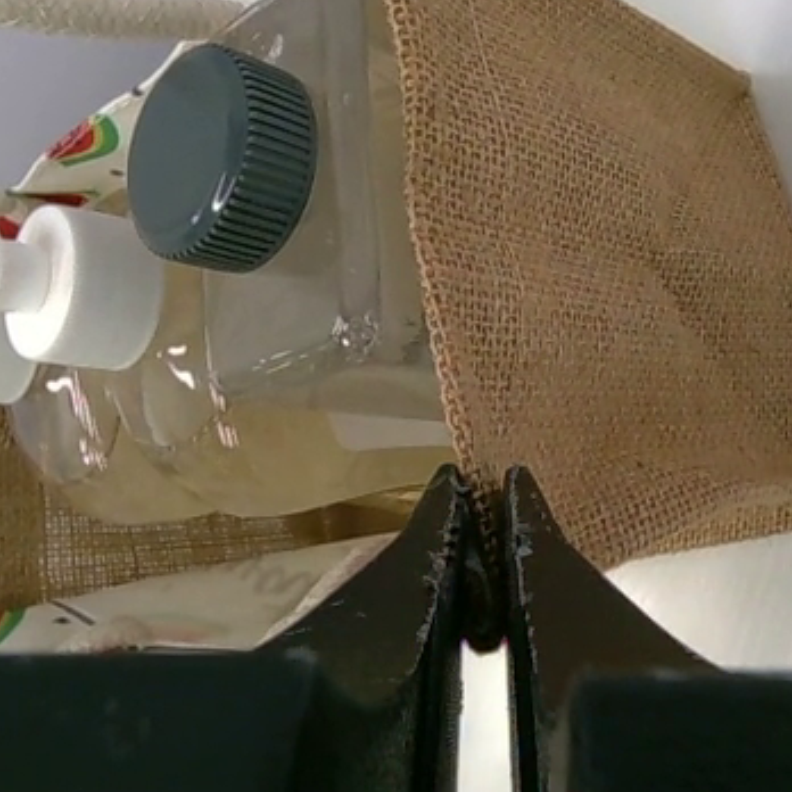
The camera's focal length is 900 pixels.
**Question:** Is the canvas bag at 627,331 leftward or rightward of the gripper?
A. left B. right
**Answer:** B

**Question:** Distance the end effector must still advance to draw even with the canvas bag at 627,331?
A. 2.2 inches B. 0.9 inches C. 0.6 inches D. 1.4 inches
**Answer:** D

